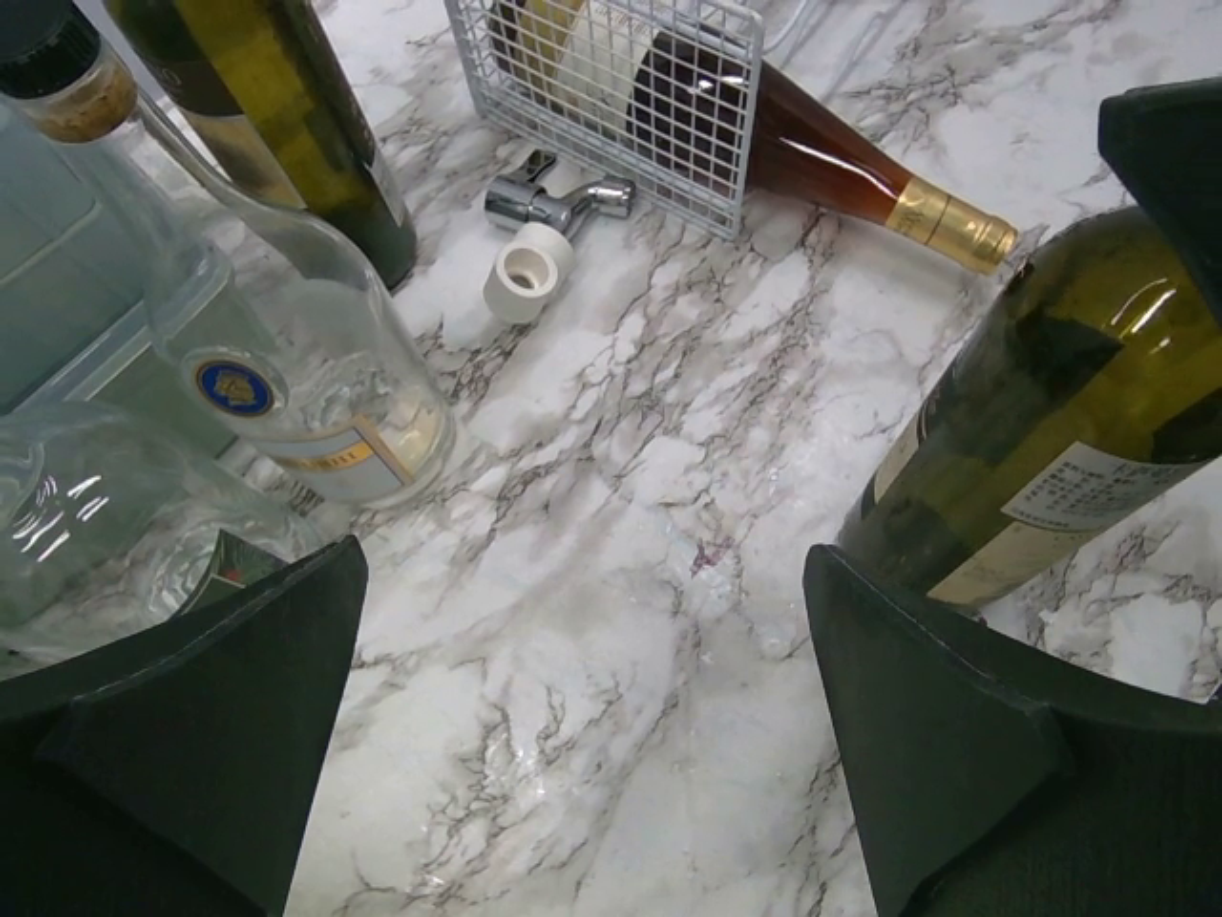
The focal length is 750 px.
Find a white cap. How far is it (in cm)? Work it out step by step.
Pixel: (531, 266)
Opposite edges: (494, 313), (559, 233)
Span in pixels = √((559 − 494)² + (313 − 233)²) = 103 px
Physical span ≈ 5.9 cm
Depth = focal length × physical span / span in pixels = 750 × 5.9 / 103 = 43.0 cm
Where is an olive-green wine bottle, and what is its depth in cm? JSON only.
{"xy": [1079, 402], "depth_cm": 18.8}
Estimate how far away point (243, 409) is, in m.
0.281
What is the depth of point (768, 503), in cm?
38.9
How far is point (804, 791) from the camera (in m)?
0.337
